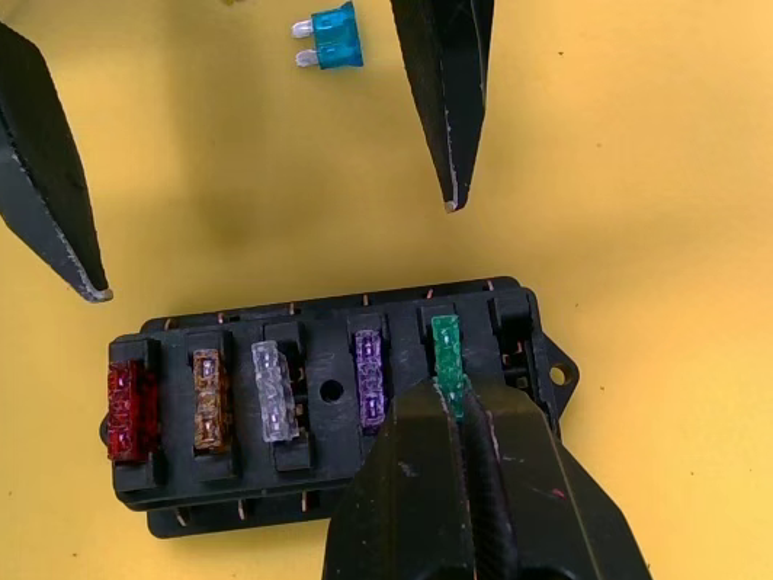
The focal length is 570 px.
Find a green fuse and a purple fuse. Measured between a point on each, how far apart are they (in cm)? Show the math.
Green fuse: at (451, 378), depth ≈ 10.5 cm
Purple fuse: at (366, 337), depth ≈ 11.1 cm
Offset in the image plane ≈ 1.8 cm
Depth offset = 11.1 − 10.5 = 0.6 cm
Distance = √(offset in the image plane² + depth offset²) = √(1.8² + 0.6²) = 1.9 cm
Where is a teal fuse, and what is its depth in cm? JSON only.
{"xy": [334, 29], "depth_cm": 15.3}
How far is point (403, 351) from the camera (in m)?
0.115
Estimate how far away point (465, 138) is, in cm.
11.0
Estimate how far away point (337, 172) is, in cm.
15.0
